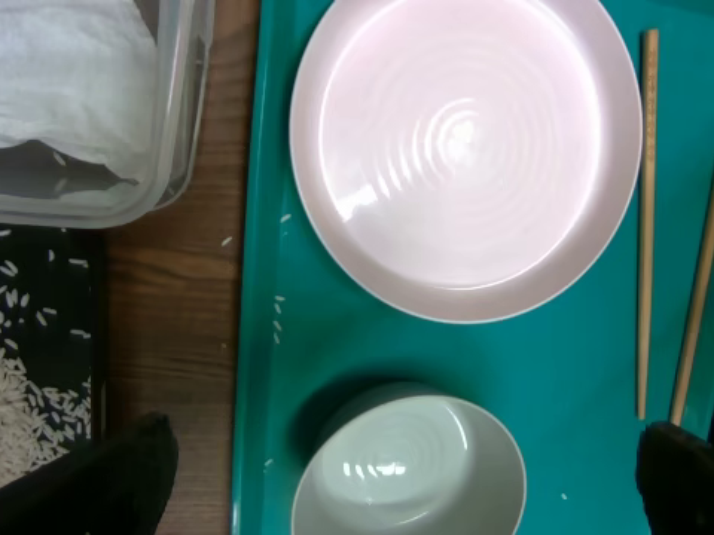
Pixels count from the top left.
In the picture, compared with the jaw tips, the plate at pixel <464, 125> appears higher.
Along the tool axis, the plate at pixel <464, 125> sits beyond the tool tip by 19 cm.
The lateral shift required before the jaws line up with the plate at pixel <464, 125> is 3 cm right.
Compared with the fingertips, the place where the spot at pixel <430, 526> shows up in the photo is lower.
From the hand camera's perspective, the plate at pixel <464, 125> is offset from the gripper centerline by 3 cm up.
